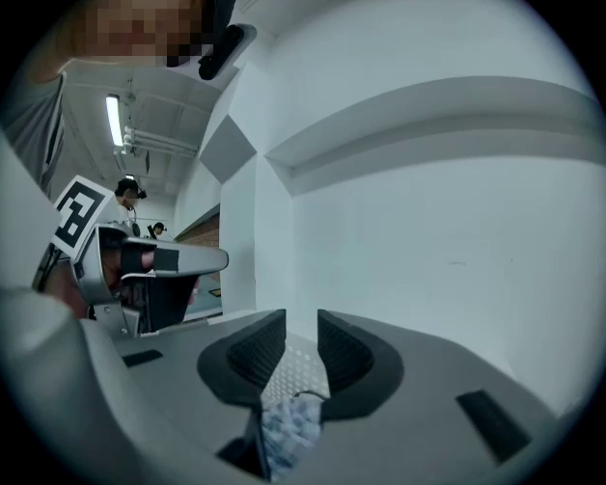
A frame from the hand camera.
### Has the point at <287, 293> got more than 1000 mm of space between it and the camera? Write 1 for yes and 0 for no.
0

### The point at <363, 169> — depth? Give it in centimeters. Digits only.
43.3

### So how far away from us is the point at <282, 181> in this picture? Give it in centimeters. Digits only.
59.7

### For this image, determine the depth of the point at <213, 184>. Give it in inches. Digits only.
41.7

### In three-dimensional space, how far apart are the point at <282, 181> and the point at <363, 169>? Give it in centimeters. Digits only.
33.3

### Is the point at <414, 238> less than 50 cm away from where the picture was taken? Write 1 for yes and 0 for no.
1

